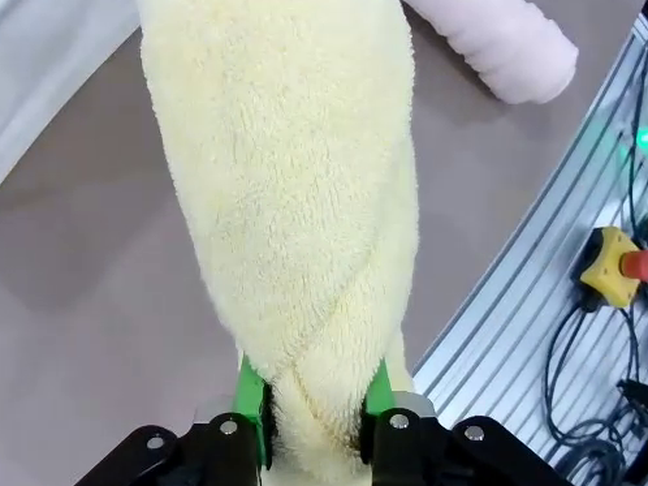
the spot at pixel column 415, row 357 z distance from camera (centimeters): 34.7
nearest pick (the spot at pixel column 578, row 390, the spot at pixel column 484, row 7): spot at pixel column 484, row 7
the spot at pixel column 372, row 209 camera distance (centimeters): 11.3
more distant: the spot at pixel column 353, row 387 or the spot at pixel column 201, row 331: spot at pixel column 201, row 331
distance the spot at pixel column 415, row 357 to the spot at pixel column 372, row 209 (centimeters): 25.9
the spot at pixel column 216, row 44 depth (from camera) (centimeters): 9.9
